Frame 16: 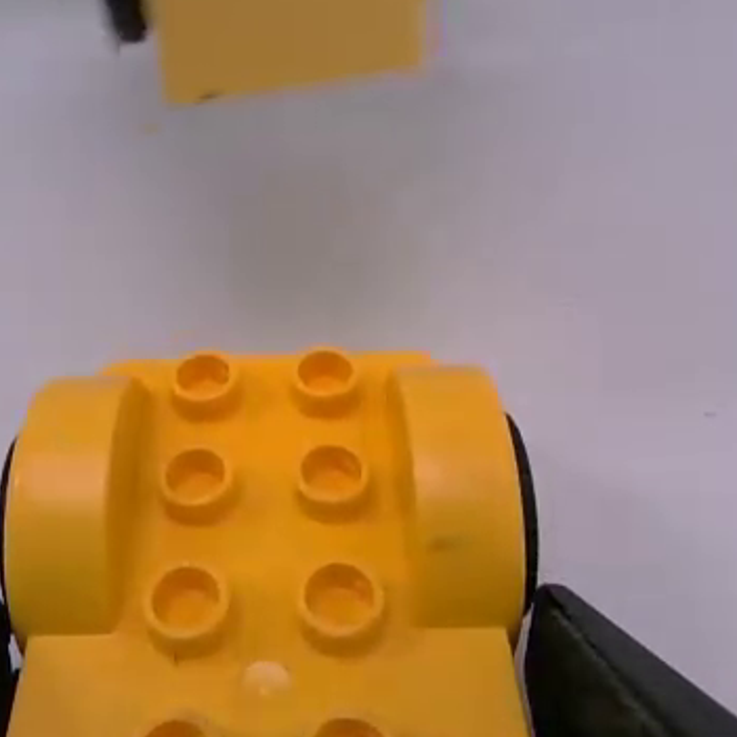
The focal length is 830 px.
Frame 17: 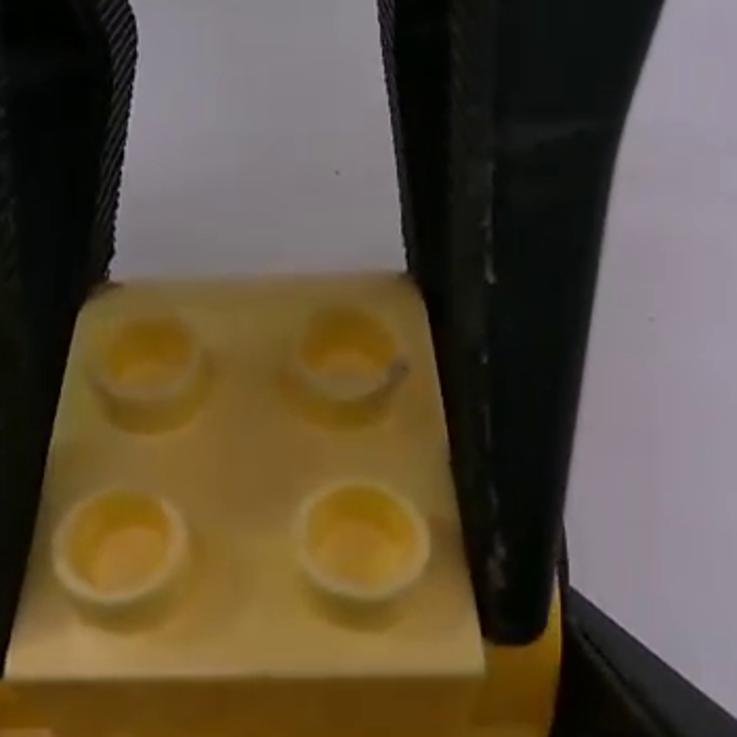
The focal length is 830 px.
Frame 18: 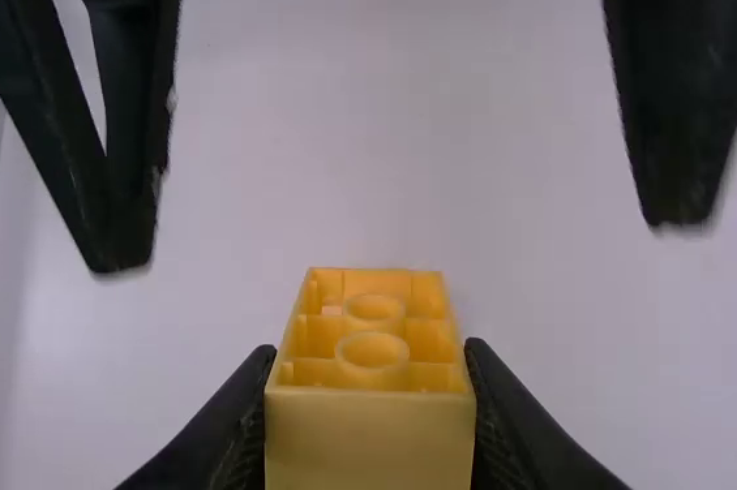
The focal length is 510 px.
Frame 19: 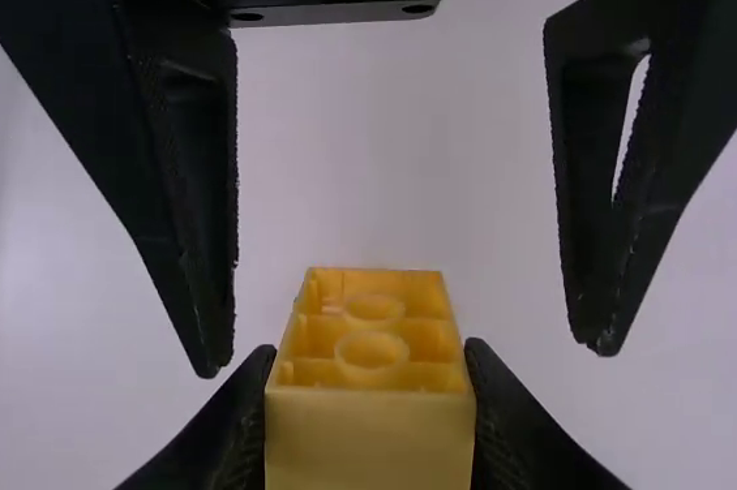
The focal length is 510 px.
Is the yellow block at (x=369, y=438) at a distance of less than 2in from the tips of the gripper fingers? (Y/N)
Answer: Y
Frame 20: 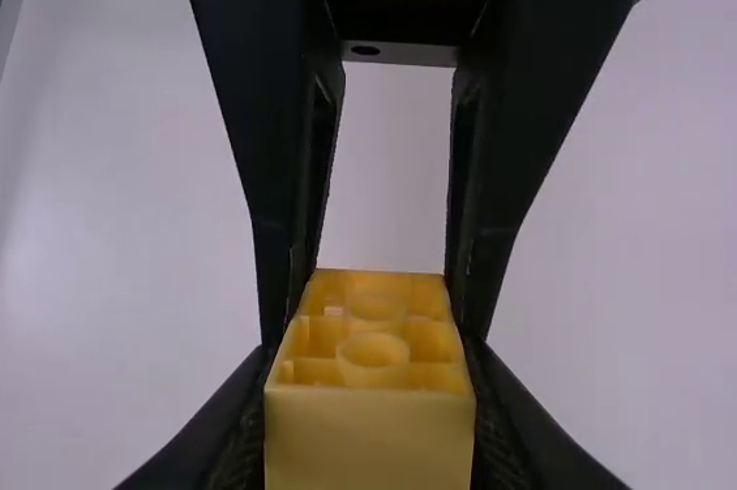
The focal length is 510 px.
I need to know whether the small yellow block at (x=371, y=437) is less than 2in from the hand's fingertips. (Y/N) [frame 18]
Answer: Y
